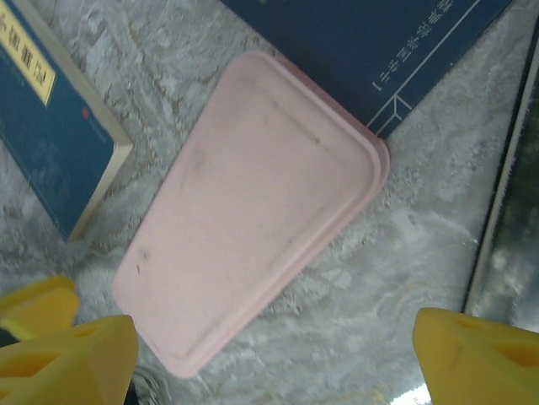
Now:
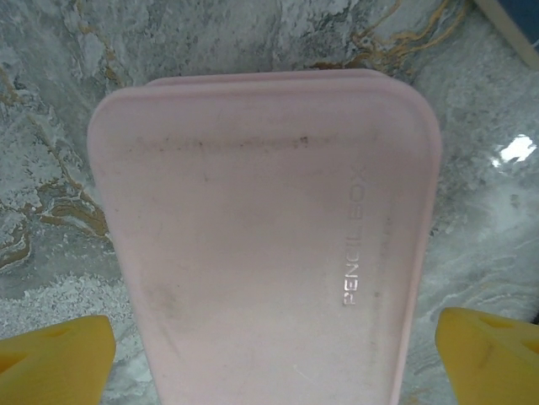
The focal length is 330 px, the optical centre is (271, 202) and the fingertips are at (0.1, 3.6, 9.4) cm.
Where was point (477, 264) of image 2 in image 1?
[400, 269]
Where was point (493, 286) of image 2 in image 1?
[415, 288]
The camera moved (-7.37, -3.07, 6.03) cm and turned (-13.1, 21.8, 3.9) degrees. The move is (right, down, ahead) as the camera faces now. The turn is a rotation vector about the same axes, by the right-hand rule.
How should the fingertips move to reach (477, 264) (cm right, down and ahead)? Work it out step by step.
In image 1: (400, 269)
Lens distortion: small
Without the rotation = (400, 269) rotated by (13.1, -21.8, -3.9) degrees = (268, 186)
Shift in x = 268 − 477 = -209 px
Pixels from centre = 268 − 271 = -3 px
Depth = (focal length × move right − pixels from centre × move ahead) ÷ shift = (330 × (-7.37) − (-3) × 6.03) ÷ (-209) = (-2432.1 − (-18.09)) ÷ (-209) = -2414.01 ÷ (-209) = 11.6 cm
Right of the camera = (x − centre x) × depth ÷ focal length = (477 − 271) × 11.6 ÷ 330 = 7.2 cm
Down from the camera = (y − centre y) × depth ÷ focal length = (264 − 202) × 11.6 ÷ 330 = 2.2 cm
Offset = (right, down, depth) − fingertips = (7.2, 2.2, 11.6) − (0.1, 3.6, 9.4) = (7.1, -1.4, 2.2) cm
Between the fingers? no
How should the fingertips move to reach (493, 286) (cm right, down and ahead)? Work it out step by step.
In image 1: (415, 288)
Lens distortion: small
Without the rotation = (415, 288) rotated by (13.1, -21.8, -3.9) degrees = (281, 201)
Shift in x = 281 − 493 = -212 px
Pixels from centre = 281 − 271 = 10 px
Depth = (focal length × move right − pixels from centre × move ahead) ÷ shift = (330 × (-7.37) − 10 × 6.03) ÷ (-212) = (-2432.1 − 60.3) ÷ (-212) = -2492.4 ÷ (-212) = 11.8 cm
Right of the camera = (x − centre x) × depth ÷ focal length = (493 − 271) × 11.8 ÷ 330 = 7.9 cm
Down from the camera = (y − centre y) × depth ÷ focal length = (286 − 202) × 11.8 ÷ 330 = 3.0 cm
Offset = (right, down, depth) − fingertips = (7.9, 3.0, 11.8) − (0.1, 3.6, 9.4) = (7.8, -0.6, 2.4) cm
Between the fingers? no
